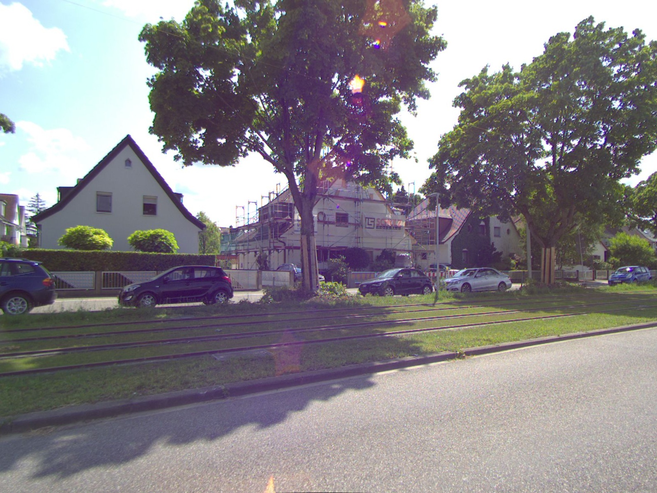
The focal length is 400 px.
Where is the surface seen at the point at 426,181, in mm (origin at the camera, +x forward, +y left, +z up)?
(29382, -7051, 4533)

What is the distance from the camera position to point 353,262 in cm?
3156

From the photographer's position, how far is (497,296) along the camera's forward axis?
57.6 feet

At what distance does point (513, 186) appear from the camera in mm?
24717

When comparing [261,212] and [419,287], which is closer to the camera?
[419,287]

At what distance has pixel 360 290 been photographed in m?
19.0

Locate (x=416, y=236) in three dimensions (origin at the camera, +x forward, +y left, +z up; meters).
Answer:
(43.10, -9.34, 0.97)

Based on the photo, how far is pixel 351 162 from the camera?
18.7 metres

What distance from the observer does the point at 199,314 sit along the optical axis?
37.0 ft

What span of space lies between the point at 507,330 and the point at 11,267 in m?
13.3

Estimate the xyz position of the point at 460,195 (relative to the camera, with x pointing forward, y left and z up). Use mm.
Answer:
(25329, -8239, 3055)

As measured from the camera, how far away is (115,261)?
19.9m

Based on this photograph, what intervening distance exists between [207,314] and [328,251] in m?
22.1

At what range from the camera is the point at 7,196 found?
180 feet

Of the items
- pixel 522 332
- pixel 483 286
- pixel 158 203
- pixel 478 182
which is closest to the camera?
pixel 522 332

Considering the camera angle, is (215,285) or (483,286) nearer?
(215,285)

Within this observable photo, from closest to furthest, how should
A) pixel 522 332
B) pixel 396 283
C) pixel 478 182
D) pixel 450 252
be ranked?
pixel 522 332
pixel 396 283
pixel 478 182
pixel 450 252

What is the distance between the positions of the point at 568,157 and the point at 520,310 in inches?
531

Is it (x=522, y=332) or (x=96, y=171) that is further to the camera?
(x=96, y=171)

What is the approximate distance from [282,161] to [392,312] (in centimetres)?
799

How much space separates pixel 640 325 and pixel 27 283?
16.3m

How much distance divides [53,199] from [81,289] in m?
7.37

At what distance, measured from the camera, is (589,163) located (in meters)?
20.9
